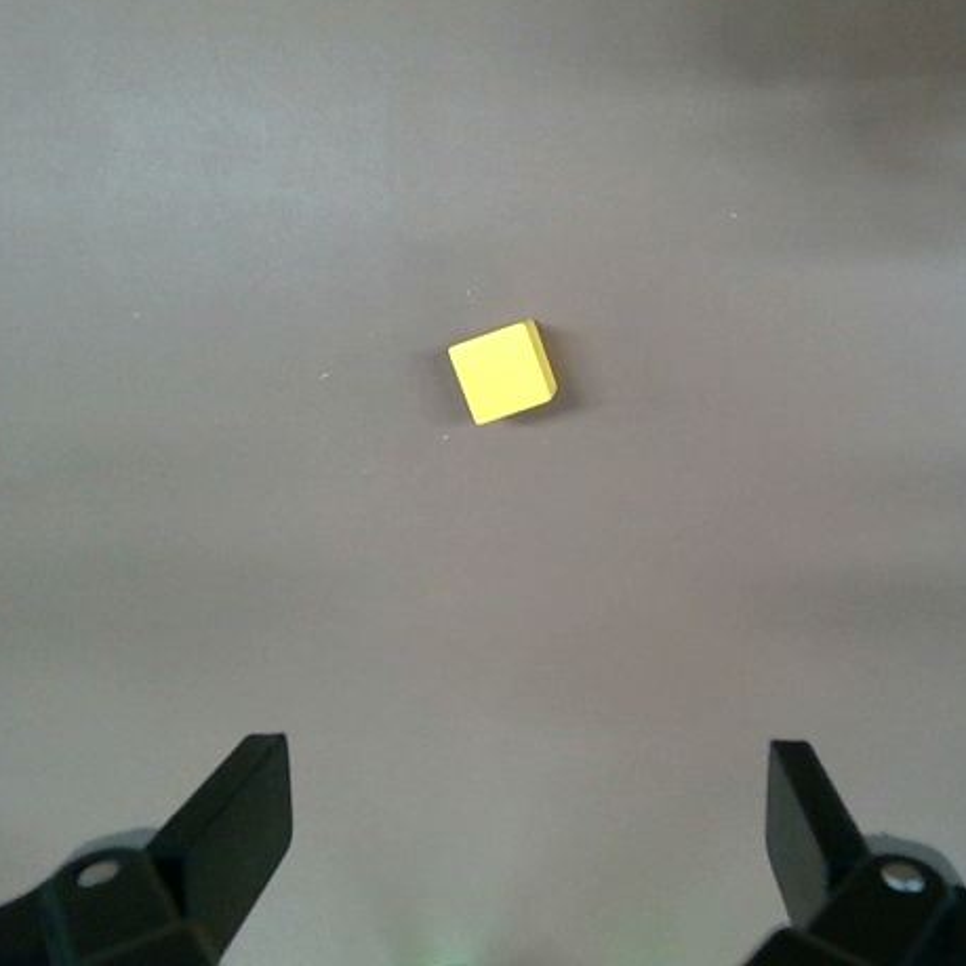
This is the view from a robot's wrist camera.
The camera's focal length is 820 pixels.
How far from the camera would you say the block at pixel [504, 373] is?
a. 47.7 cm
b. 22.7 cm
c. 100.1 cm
a
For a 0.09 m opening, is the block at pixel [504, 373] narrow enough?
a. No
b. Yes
b
